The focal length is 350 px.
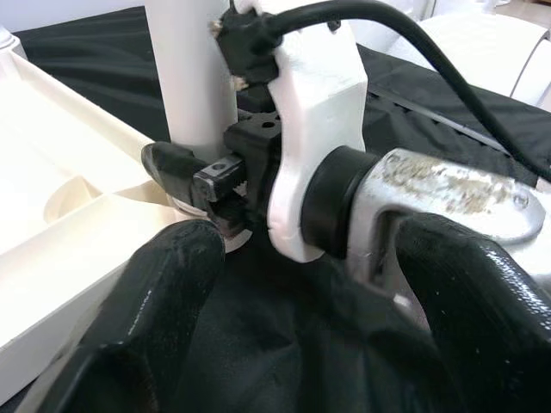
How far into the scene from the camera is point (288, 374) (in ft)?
0.53

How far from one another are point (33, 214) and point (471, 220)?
0.23 m

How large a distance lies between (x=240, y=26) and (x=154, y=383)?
97 mm

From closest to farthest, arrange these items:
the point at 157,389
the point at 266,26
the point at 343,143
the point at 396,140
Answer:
the point at 157,389, the point at 266,26, the point at 343,143, the point at 396,140

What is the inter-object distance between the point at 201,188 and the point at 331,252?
0.195 feet

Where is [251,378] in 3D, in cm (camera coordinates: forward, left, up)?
(16.0, 1.2, -7.9)

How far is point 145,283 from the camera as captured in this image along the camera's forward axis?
6.3 centimetres

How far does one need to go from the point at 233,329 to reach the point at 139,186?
0.10m

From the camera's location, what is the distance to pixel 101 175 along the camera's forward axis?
22.5 cm

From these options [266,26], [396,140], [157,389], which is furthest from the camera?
[396,140]

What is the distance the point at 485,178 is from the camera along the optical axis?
111 mm

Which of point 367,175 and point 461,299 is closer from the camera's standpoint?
point 461,299

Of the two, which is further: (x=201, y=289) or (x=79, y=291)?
(x=79, y=291)

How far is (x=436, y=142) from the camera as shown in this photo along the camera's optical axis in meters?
0.32

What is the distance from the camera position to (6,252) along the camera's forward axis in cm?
16.6

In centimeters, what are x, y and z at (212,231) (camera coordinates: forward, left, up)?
(9.3, 1.8, -0.7)

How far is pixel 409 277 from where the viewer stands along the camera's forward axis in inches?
3.64

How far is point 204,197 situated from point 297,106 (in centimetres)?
5.9

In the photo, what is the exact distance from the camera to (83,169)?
0.763 feet

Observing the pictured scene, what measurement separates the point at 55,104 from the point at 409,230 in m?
0.31

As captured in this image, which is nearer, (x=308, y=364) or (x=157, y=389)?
(x=157, y=389)

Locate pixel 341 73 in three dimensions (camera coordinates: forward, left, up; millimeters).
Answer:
(125, -22, 47)

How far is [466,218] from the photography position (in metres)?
0.10
